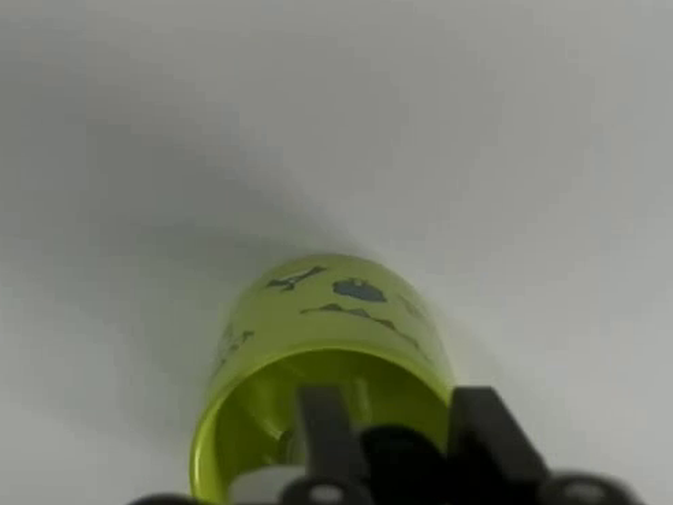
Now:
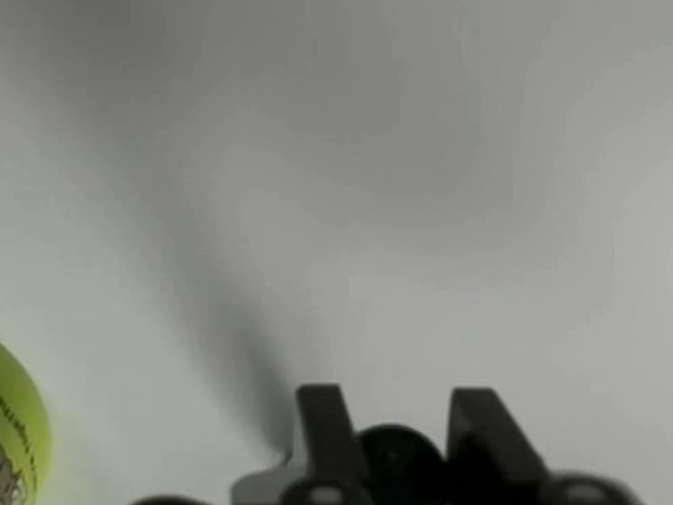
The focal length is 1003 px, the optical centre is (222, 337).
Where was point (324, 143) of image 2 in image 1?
[599, 21]
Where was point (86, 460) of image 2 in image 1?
[472, 343]
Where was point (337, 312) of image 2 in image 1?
[639, 148]
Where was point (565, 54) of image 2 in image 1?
out of view
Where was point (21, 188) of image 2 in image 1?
[388, 132]
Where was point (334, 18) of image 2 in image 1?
out of view
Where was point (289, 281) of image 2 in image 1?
[597, 135]
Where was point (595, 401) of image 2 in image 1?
out of view
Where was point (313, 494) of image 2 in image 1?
on the gripper
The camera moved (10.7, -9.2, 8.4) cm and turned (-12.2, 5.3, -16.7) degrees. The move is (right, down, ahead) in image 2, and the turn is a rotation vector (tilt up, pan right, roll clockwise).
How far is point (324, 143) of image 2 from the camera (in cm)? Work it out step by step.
In image 1: (599, 21)
Lens distortion: small
With the camera's turn undone = (599, 21) rotated by (12.2, -5.3, 16.7) degrees = (632, -95)
Disparity in x = 632 − 324 = 308 px
Pixels from centre = 632 − 222 = 410 px
Depth = (focal length × move right − pixels from centre × move ahead) ÷ disparity = (1003 × 10.7 − 410 × 8.4) ÷ 308 = (10732.1 − 3444) ÷ 308 = 7288.1 ÷ 308 = 23.7 cm
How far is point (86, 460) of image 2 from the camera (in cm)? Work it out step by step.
In image 1: (472, 343)
Lens distortion: small
With the camera's turn undone = (472, 343) rotated by (12.2, -5.3, 16.7) degrees = (398, 190)
Disparity in x = 398 − 86 = 312 px
Pixels from centre = 398 − 222 = 176 px
Depth = (focal length × move right − pixels from centre × move ahead) ÷ disparity = (1003 × 10.7 − 176 × 8.4) ÷ 312 = (10732.1 − 1478.4) ÷ 312 = 9253.7 ÷ 312 = 29.7 cm
